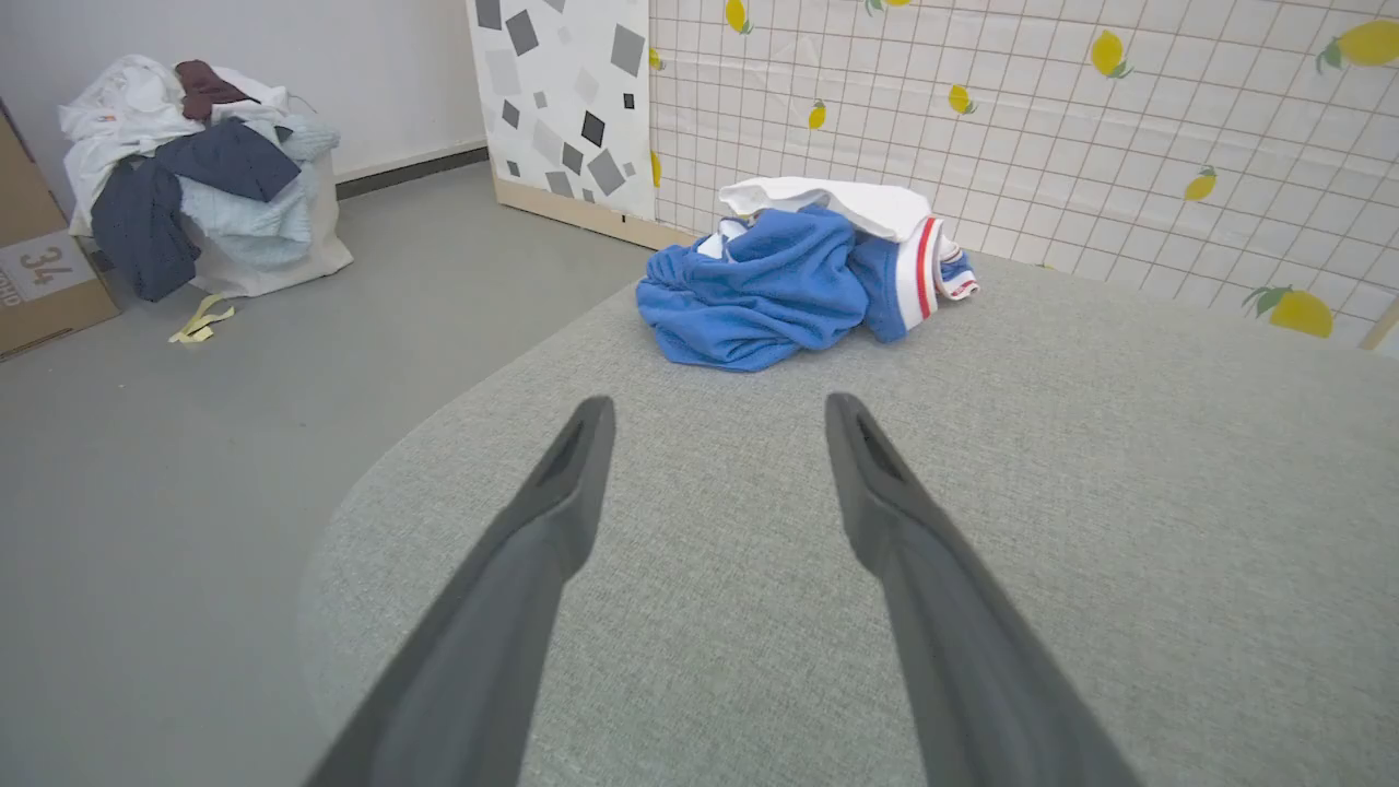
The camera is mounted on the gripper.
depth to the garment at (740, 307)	30.9 centimetres
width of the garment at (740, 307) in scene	8.2 centimetres
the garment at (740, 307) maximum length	12.1 centimetres
